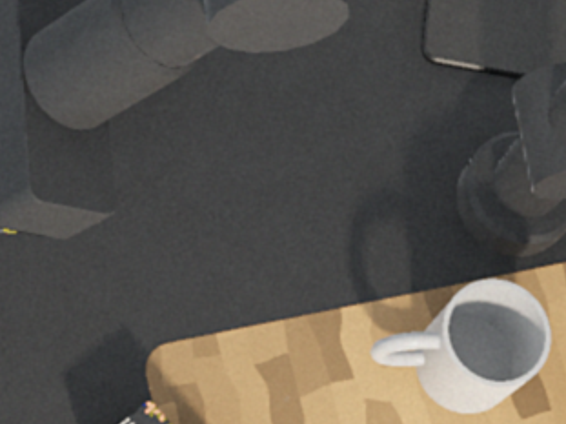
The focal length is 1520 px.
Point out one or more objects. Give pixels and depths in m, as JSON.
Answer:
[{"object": "phone", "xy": [512, 22], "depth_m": 1.047}, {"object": "mug", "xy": [481, 341], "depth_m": 0.973}]

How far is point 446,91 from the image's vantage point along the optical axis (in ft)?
3.39

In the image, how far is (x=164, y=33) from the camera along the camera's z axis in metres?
0.65

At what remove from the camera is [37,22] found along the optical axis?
0.72 meters

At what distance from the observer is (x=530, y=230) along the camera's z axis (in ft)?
3.18

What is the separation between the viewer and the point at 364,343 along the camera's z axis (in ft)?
3.17

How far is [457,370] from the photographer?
35.12 inches

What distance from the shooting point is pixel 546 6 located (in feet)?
3.46
